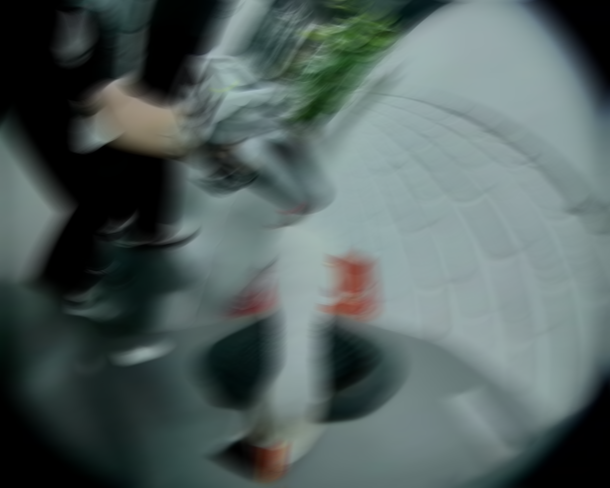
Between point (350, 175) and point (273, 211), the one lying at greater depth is point (273, 211).
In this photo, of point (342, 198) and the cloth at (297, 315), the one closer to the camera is the cloth at (297, 315).
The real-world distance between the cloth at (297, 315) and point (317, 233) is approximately 5 centimetres.
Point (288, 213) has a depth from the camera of 83 centimetres.
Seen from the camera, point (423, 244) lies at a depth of 24 centimetres.
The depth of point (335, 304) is 19 centimetres.
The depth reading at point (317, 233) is 10 centimetres.
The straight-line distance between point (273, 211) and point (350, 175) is 59 centimetres.
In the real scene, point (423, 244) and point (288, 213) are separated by 70 centimetres, point to point.
